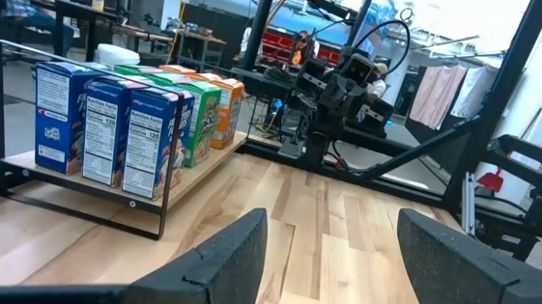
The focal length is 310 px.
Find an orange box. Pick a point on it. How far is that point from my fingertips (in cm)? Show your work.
Where the fingertips would meet: at (334, 221), depth ≈ 11.0 cm
Orange box: at (232, 87), depth ≈ 56.0 cm
Ahead = object depth - fingertip depth = 56.0 - 11.0 = 45.0 cm
Right of the fingertips ≈ -14.0 cm
Down from the fingertips ≈ -16.2 cm
Total distance = √(ahead² + right² + down²) = √(45.0² + (-14.0)² + (-16.2)²) = 49.8 cm
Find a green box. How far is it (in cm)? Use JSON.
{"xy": [204, 91], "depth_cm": 45.3}
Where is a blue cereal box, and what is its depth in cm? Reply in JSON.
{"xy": [63, 77], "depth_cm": 32.8}
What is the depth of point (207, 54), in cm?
439.9
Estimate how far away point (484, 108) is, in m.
0.70
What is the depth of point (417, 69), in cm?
492.5
